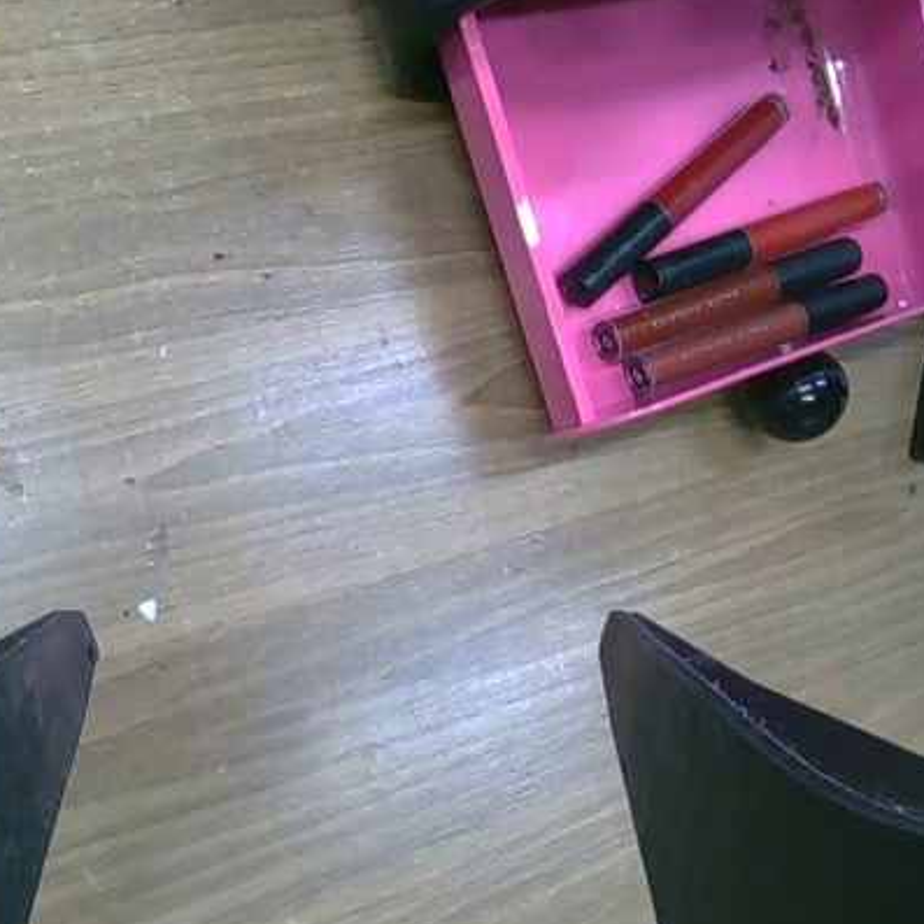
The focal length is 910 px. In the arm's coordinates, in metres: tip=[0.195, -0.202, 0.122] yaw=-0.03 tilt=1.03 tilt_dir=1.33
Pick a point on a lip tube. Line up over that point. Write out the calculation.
Lip tube: at (804, 273)
Where the gripper would land: (231, 636)
Offset right in the picture ≈ 0.181 m
Offset up in the picture ≈ 0.117 m
Picture right, in the arm's axes = (cos(yaw), sin(yaw)) = (cos(-0.03), sin(-0.03)) = (1.000, -0.030)
Picture up, in the arm's axes = (-sin(yaw), cos(yaw)) = (0.030, 1.000)
Move = offset right × picture right + offset up × picture up = 0.181 × (1.000, -0.030) + 0.117 × (0.030, 1.000) = (0.185, 0.112) m
Target = tip + move = (0.195, -0.202) + (0.185, 0.112) = (0.380, -0.090) m
Length of the move = √(0.185² + 0.112²) = 0.216 m
Lined up before the move (within 0.02 m)? 0.216 ≥ 0.02, so no
